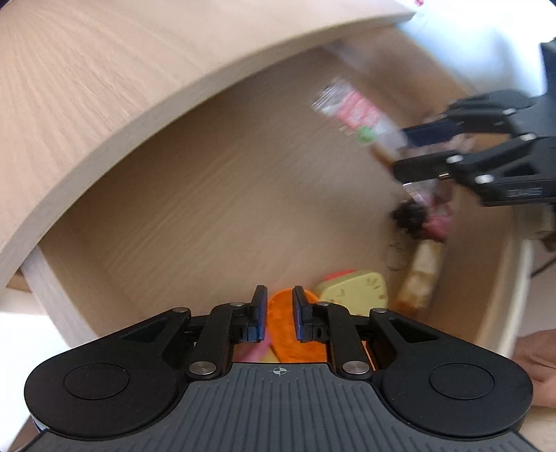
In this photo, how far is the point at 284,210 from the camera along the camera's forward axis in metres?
0.260

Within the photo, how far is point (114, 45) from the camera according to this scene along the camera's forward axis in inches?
4.58

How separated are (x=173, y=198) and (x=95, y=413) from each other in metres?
0.220

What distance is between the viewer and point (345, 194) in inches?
11.02

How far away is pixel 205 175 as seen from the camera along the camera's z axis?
0.823ft

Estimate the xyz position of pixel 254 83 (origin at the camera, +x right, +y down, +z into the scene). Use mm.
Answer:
(-28, -198, 300)

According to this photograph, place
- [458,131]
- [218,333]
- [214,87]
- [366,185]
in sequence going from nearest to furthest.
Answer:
[218,333] < [214,87] < [458,131] < [366,185]

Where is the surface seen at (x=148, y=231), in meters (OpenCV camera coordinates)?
(-0.119, -0.004, 0.225)

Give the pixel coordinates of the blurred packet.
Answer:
(354, 115)

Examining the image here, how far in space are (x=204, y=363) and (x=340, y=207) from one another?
0.235m

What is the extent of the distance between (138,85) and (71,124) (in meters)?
0.042

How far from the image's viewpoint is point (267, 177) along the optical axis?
0.265 metres

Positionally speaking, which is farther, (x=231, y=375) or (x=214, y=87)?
(x=214, y=87)

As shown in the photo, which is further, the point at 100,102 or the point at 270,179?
the point at 270,179

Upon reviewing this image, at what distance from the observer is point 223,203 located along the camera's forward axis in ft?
0.811

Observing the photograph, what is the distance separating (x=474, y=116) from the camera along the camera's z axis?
173 millimetres

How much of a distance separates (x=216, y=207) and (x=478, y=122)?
0.879ft

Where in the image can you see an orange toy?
(287, 330)

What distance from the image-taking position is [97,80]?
0.349 feet
